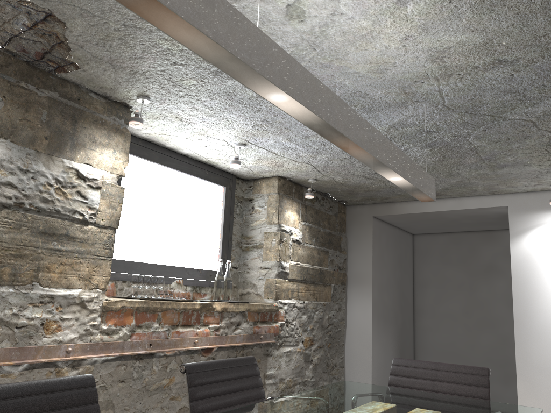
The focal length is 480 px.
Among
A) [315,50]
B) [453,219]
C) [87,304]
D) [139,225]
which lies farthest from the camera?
[453,219]

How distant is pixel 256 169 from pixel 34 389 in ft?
8.93

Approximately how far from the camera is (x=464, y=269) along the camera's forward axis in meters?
5.71

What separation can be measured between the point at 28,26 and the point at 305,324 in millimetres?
3171

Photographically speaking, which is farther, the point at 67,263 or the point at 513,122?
the point at 513,122

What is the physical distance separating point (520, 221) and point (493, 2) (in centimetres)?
306

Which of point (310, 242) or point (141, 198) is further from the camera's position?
point (310, 242)

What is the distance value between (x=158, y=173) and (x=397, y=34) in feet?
6.82

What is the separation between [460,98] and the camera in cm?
243

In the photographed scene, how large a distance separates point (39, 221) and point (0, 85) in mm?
633

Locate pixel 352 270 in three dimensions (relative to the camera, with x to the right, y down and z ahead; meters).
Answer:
(0.81, 0.68, 5.02)

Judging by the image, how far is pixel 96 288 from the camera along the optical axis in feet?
8.14

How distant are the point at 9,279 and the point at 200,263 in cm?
173

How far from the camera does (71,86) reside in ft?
8.00

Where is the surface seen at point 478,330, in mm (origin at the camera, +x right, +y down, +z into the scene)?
(2341, 1429, 5499)

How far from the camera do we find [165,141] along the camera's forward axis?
3311 mm

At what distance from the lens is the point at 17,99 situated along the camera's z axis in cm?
220

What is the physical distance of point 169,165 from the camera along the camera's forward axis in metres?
3.48

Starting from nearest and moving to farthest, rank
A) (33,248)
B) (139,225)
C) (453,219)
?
(33,248)
(139,225)
(453,219)

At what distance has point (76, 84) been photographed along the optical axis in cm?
247

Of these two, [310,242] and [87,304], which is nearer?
[87,304]

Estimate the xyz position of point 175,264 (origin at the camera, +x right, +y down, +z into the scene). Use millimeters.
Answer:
(-736, 424, 3500)

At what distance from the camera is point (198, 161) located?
12.3 feet
